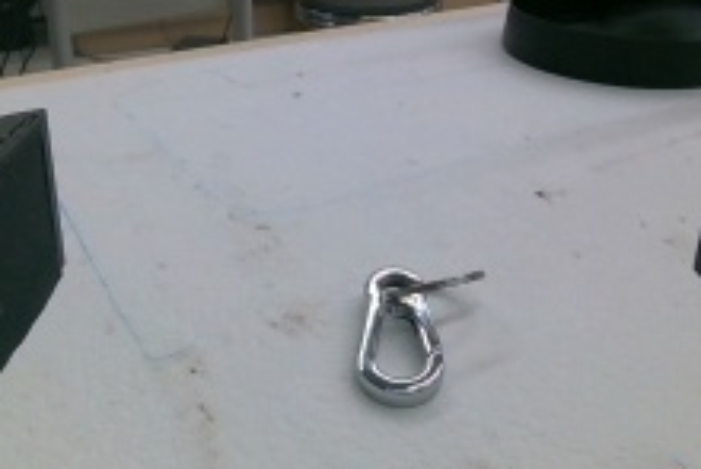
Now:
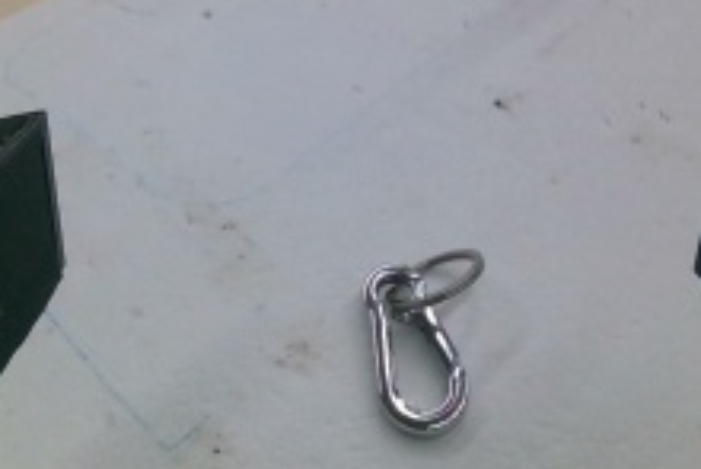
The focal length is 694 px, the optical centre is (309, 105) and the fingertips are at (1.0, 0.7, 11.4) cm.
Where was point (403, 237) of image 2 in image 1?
[419, 265]
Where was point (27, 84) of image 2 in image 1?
[129, 109]
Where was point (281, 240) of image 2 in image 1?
[307, 245]
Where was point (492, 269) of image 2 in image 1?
[496, 303]
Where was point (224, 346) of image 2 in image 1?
[228, 303]
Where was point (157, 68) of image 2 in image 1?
[241, 119]
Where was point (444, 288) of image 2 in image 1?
[447, 310]
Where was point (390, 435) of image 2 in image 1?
[356, 396]
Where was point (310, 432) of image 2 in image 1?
[283, 377]
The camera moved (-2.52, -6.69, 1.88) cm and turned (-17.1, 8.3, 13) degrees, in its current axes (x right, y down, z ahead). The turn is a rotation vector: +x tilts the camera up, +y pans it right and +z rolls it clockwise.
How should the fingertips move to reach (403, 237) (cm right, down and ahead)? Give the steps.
Same point in image 1: (419, 265)
Lens distortion: small
Corrected for the turn = (419, 265) rotated by (17.1, -8.3, -13) degrees = (325, 39)
Shift in y = 39 - 237 = -198 px
Pixels from centre = 39 - 105 = -66 px
Depth = (focal length × move down - pixels from centre × move ahead) / shift = (694 × (-6.69) - (-66) × 1.88) / (-198) = (-4642.86 - (-124.08)) / (-198) = -4518.78 / (-198) = 22.8 cm
Right of the camera = (x - centre x) × depth / focal length = (403 - 309) × 22.8 / 694 = 3.1 cm
Down from the camera = (y - centre y) × depth / focal length = (237 - 105) × 22.8 / 694 = 4.3 cm
From the fingertips = (right, down, depth) - fingertips = (3.1, 4.3, 22.8) - (1.0, 0.7, 11.4) = (2.1, 3.6, 11.4) cm
Is that point where the fingertips would close? no
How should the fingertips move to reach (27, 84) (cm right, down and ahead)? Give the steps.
Same point in image 1: (129, 109)
Lens distortion: small
Corrected for the turn = (129, 109) rotated by (17.1, -8.3, -13) degrees = (-10, -51)
Shift in y = -51 - 84 = -135 px
Pixels from centre = -51 - 105 = -156 px
Depth = (focal length × move down - pixels from centre × move ahead) / shift = (694 × (-6.69) - (-156) × 1.88) / (-135) = (-4642.86 - (-293.28)) / (-135) = -4349.58 / (-135) = 32.2 cm
Right of the camera = (x - centre x) × depth / focal length = (27 - 309) × 32.2 / 694 = -13.1 cm
Down from the camera = (y - centre y) × depth / focal length = (84 - 105) × 32.2 / 694 = -1.0 cm
From the fingertips = (right, down, depth) - fingertips = (-13.1, -1.0, 32.2) - (1.0, 0.7, 11.4) = (-14.1, -1.7, 20.8) cm
Is that point where the fingertips would close? no
